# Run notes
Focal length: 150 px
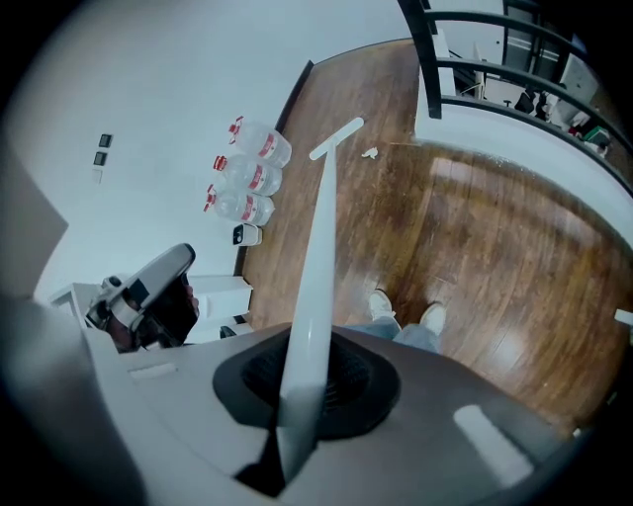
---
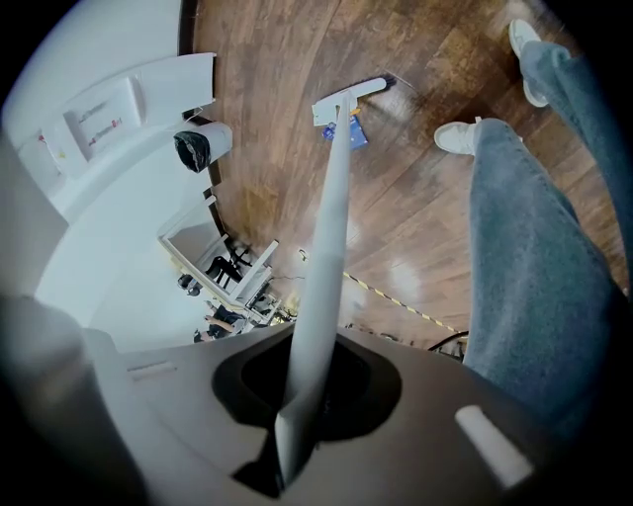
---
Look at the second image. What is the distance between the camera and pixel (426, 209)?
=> Around 21.4 inches.
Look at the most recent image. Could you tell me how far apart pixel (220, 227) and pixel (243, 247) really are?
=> Around 18.6 inches.
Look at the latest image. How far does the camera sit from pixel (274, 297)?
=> Around 172.1 inches.
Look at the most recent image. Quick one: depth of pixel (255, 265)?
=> Around 52.2 inches.
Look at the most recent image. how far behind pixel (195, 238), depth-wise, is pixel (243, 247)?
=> Around 24.0 inches.
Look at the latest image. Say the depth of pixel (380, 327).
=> Around 76.3 inches.
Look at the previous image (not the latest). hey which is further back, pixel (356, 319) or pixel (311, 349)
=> Pixel (356, 319).
